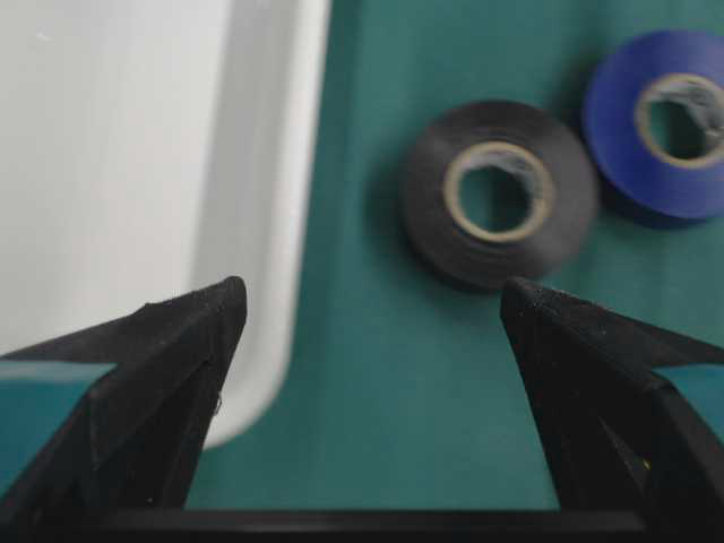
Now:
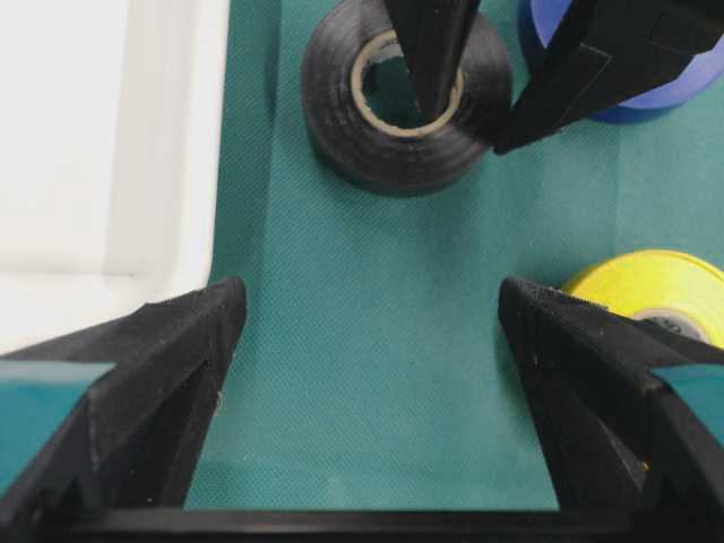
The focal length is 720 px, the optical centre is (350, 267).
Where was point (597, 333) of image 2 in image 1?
on the gripper
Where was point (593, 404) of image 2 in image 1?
on the gripper
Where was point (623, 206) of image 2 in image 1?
[670, 307]
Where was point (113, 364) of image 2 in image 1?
on the gripper
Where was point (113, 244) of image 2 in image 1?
hidden
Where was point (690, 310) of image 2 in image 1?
out of view
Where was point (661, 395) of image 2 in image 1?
on the gripper
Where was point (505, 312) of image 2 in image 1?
on the gripper
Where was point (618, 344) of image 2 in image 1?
on the gripper
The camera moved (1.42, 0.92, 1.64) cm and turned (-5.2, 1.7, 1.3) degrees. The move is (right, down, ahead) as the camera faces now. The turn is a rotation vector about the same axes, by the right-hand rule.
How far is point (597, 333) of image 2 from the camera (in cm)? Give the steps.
Match in image 1: it moves with the camera, so can't triangulate
Estimated depth ≈ 11.6 cm
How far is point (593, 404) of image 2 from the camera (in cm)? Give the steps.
Match in image 1: it moves with the camera, so can't triangulate
Estimated depth ≈ 10.9 cm
